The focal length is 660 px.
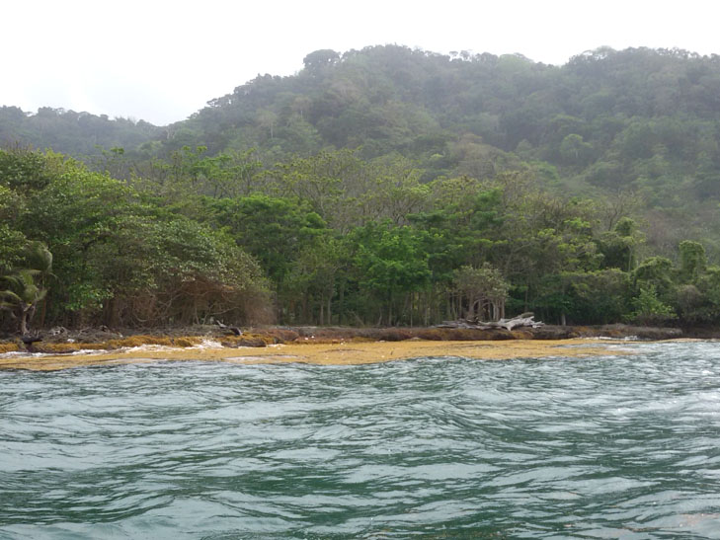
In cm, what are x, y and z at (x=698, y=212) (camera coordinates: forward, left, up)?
(5370, -2750, 465)

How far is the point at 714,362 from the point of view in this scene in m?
14.1

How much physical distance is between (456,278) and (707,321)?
15047mm

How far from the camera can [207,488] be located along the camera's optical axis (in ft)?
13.8

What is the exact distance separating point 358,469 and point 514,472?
1099 millimetres

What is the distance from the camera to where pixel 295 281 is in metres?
31.1

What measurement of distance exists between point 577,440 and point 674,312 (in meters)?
32.3

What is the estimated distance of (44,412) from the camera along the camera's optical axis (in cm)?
715

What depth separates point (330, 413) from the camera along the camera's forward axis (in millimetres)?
7166

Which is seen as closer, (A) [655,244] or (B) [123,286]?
(B) [123,286]

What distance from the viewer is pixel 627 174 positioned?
62.6m

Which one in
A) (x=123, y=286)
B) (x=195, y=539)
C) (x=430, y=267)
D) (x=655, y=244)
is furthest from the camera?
(x=655, y=244)

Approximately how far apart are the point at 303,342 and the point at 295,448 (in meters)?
16.6

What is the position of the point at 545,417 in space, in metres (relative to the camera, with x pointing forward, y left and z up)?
(6.93, -1.95, -1.55)

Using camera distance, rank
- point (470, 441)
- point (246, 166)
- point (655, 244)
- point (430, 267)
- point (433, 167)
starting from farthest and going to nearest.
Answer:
point (433, 167)
point (655, 244)
point (246, 166)
point (430, 267)
point (470, 441)

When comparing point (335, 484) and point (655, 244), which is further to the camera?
point (655, 244)

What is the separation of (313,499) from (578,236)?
115ft

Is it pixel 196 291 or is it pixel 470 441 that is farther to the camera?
pixel 196 291

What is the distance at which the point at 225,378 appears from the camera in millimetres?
10389

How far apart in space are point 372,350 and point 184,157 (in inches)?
1133

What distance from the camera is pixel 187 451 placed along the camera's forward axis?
5.30 m

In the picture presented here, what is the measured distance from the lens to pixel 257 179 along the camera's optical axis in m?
38.8

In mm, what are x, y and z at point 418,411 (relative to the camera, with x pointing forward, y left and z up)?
(7142, -631, -1531)
